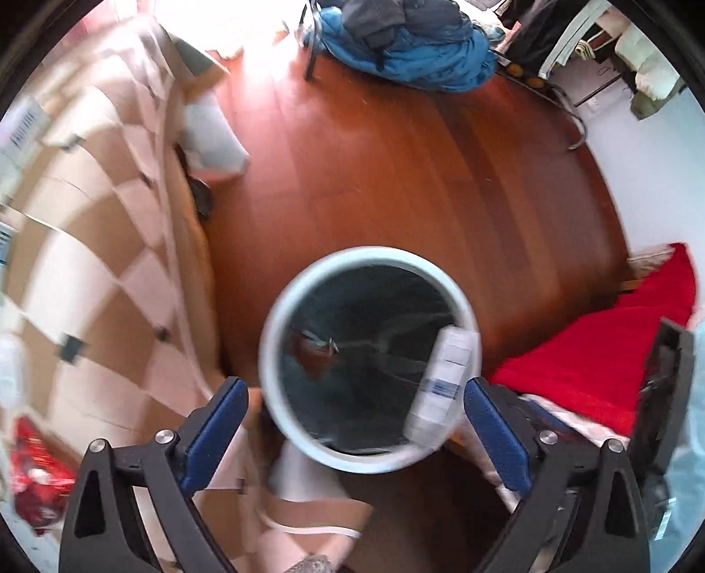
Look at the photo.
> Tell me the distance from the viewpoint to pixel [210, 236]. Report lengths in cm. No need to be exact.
51
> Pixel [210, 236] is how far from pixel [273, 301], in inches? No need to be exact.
8
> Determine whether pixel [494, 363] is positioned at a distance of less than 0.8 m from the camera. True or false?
True.
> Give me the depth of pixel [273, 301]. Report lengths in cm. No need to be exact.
53
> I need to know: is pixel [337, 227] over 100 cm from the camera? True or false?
False.
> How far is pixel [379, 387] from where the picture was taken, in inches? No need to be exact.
18
